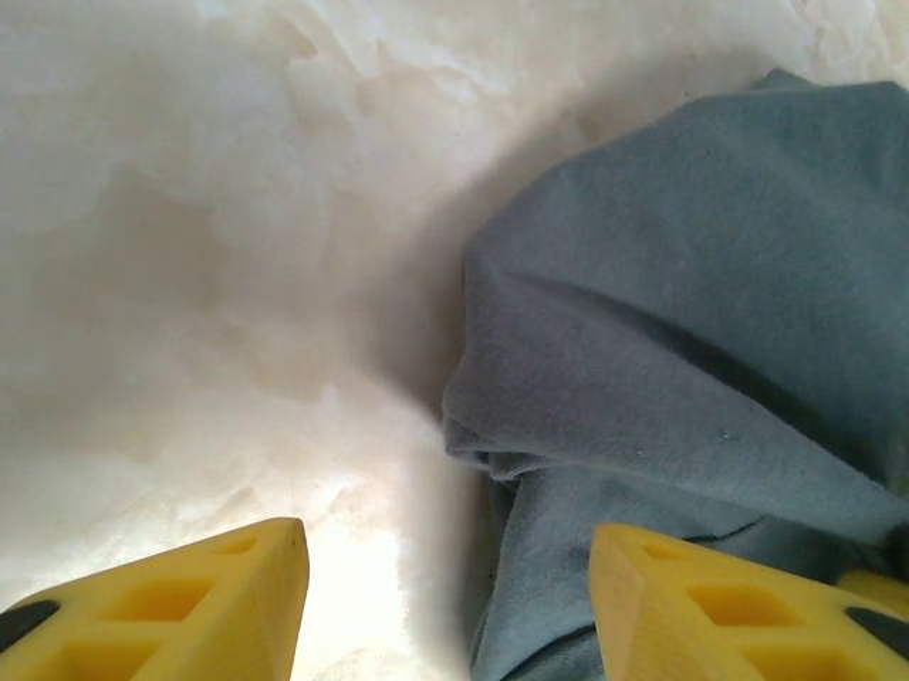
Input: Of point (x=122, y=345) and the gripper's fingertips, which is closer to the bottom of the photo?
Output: The gripper's fingertips are closer to the bottom edge than point (x=122, y=345).
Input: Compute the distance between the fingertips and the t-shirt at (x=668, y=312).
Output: 10.0 centimeters away.
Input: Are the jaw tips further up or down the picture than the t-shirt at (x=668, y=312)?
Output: In the picture, the jaw tips appear further down.
